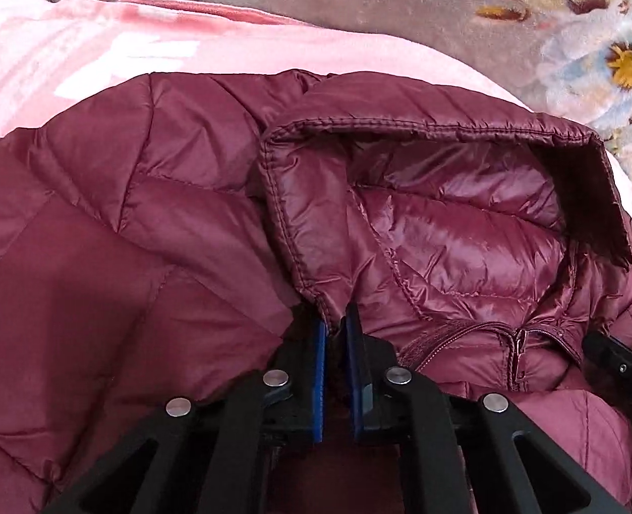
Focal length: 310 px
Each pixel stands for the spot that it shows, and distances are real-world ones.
(1) how far the spot at 381,163 from the spot at 507,167
Solution: Around 0.083 metres.
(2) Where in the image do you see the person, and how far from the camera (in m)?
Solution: Not found.
(3) How far back from the lens is the spot at 133,207?
Solution: Around 0.110 metres.
